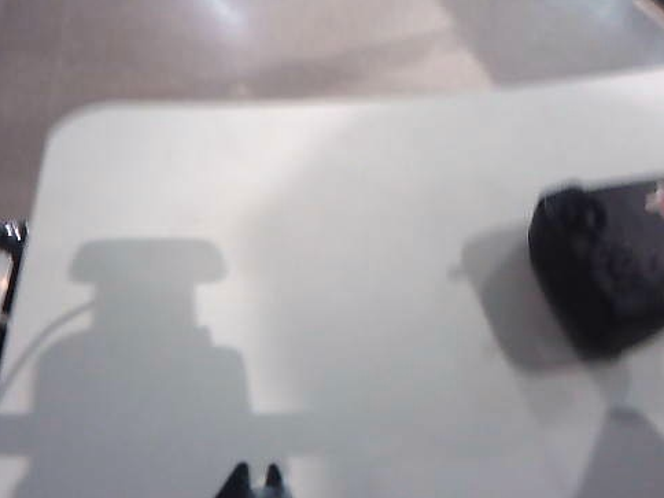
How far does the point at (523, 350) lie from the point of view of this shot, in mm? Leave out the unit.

358

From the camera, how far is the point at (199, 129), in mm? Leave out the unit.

492

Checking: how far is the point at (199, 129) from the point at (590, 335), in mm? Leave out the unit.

320

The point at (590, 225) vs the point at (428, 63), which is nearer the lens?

point at (590, 225)

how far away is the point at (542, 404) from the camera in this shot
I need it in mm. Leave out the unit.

336

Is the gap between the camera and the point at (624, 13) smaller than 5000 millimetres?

Yep.

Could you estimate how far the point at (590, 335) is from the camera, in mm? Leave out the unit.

342

